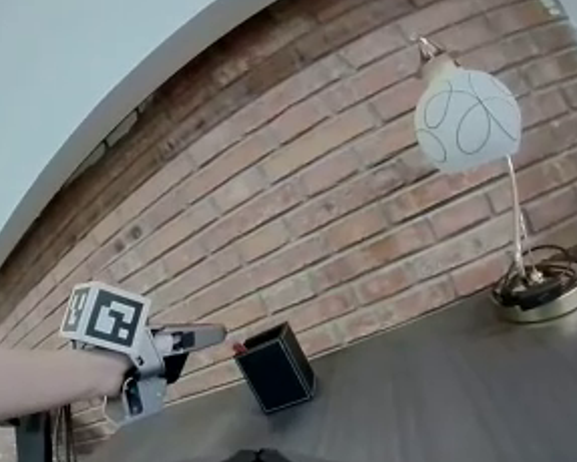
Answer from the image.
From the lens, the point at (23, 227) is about 28.6 inches away.
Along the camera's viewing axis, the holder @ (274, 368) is 17.1 inches out.
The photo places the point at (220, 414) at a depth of 20.3 inches.
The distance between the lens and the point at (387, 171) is 22.1 inches.
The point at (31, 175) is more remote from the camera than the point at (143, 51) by 3.8 inches.
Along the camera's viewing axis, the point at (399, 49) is 21.4 inches out.
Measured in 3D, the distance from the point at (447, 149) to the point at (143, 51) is 21.0 inches.
